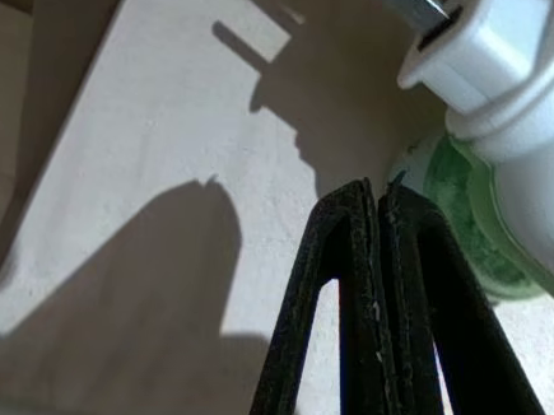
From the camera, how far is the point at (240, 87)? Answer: 20 centimetres
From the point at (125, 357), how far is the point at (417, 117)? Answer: 9 centimetres
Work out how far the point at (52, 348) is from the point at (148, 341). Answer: 2 centimetres
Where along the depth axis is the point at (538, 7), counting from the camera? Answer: 13 centimetres
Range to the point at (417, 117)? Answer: 21 centimetres
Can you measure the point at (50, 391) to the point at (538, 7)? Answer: 12 centimetres
